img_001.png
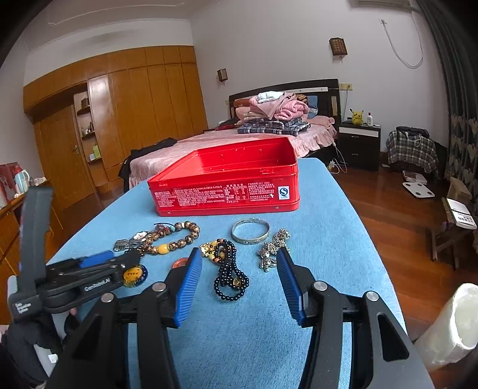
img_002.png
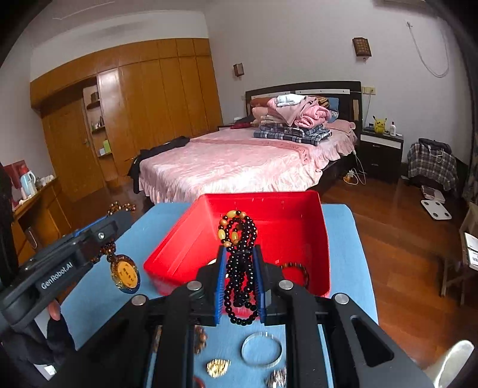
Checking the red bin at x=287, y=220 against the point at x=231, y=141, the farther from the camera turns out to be the point at x=231, y=141.
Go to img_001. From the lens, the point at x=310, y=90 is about 1.94 meters away.
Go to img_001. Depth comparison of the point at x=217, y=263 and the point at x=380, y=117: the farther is the point at x=380, y=117.
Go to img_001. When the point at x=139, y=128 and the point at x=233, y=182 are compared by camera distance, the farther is the point at x=139, y=128.
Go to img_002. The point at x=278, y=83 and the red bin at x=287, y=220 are 2.71 meters apart.
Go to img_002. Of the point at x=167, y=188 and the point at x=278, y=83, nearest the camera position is the point at x=167, y=188.
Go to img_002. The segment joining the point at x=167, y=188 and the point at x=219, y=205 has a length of 0.66 meters.
